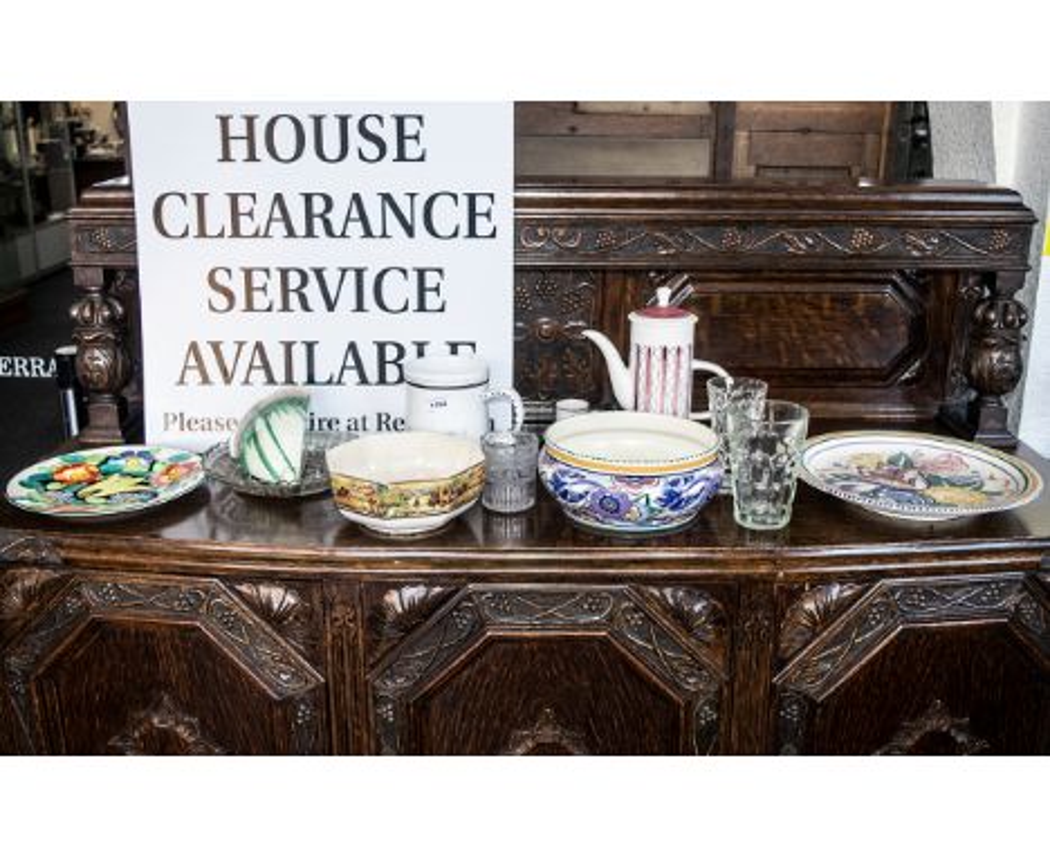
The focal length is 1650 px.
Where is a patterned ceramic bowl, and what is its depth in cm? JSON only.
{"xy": [631, 470], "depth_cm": 209.8}
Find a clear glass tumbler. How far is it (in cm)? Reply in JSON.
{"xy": [766, 461], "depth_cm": 216.7}
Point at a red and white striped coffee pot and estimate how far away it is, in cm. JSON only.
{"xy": [656, 360], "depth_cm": 230.9}
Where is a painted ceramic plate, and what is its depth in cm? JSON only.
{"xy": [916, 474], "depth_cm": 228.9}
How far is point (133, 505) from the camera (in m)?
2.178
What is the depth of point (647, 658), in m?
2.141
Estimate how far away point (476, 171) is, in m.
2.332
